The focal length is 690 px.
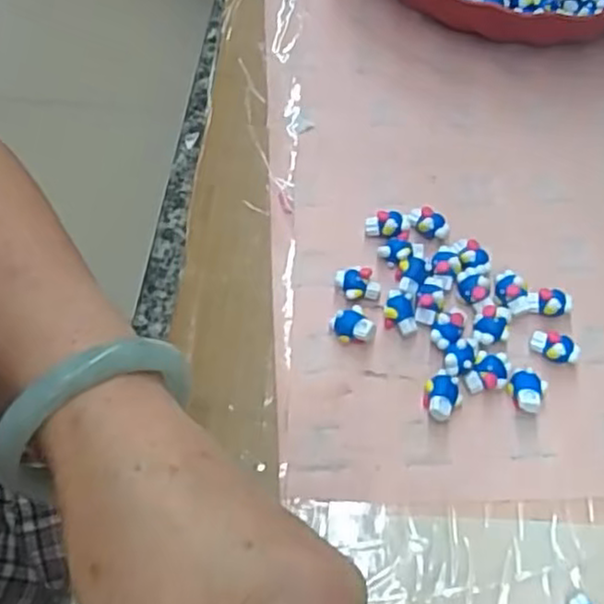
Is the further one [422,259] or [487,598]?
[422,259]

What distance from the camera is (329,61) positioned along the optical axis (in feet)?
1.312

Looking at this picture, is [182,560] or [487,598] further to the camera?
[487,598]

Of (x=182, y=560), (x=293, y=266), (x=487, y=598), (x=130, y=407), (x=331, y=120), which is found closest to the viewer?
(x=182, y=560)

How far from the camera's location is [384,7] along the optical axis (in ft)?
1.382

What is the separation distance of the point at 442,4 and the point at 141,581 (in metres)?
0.323

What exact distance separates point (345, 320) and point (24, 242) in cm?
13.7

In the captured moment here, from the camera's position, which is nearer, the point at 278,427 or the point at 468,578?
the point at 468,578

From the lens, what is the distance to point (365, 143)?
0.375 meters

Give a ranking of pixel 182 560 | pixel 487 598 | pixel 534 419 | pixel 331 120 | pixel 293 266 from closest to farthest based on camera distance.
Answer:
pixel 182 560
pixel 487 598
pixel 534 419
pixel 293 266
pixel 331 120

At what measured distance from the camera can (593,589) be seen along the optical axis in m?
0.281

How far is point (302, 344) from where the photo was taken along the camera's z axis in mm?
326

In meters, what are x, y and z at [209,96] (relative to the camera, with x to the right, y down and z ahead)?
(-0.053, -0.119, 0.395)

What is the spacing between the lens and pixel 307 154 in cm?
37.2

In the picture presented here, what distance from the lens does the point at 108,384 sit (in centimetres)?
22.4

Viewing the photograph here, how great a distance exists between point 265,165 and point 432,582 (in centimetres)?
21.2

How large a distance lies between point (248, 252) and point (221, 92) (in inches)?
4.45

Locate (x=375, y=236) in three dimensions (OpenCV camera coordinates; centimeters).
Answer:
(3.7, -3.3, 34.3)

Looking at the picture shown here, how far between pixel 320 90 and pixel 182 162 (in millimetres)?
89

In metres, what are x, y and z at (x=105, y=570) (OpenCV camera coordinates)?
(-0.050, 0.068, 0.193)

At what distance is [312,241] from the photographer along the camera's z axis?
0.347 metres

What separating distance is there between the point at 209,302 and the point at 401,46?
198 mm

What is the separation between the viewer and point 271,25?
0.414 metres
